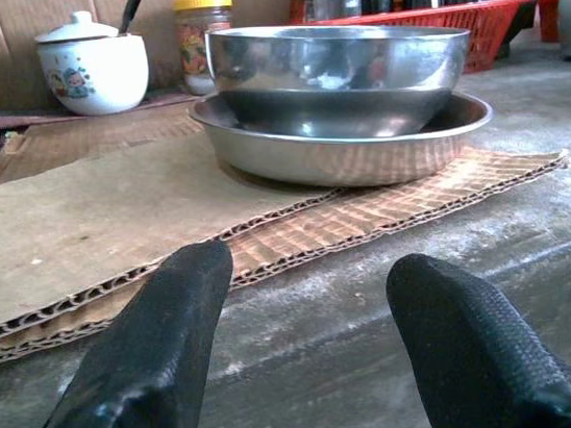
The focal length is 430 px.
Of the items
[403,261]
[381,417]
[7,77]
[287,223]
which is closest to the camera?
[403,261]

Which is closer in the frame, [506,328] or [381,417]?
[506,328]

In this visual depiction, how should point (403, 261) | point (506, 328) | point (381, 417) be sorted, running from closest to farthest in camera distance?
1. point (506, 328)
2. point (403, 261)
3. point (381, 417)

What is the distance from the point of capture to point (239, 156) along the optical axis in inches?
7.73

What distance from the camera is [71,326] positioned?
0.124 meters

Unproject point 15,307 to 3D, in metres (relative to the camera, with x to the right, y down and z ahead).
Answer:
(-0.080, 0.028, 0.124)

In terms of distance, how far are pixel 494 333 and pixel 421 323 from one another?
0.94 inches

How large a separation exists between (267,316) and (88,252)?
7.4 centimetres

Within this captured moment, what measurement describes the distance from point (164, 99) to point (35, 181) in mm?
341

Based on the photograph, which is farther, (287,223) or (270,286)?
(287,223)

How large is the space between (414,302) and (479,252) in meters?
0.080

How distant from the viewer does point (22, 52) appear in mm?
521

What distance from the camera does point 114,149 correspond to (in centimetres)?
34.1

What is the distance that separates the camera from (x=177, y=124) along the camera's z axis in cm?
40.7

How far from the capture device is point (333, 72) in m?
0.177

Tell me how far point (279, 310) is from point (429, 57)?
5.01 inches

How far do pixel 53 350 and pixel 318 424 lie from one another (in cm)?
8.7

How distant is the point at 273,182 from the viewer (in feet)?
0.690

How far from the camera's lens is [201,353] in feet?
0.254

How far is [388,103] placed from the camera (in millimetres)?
190

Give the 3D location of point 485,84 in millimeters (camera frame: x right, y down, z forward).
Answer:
(219, -142, 467)

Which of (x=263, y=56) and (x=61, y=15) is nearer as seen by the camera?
(x=263, y=56)

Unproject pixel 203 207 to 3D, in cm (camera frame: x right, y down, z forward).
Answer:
(-3.7, -0.3, 19.2)
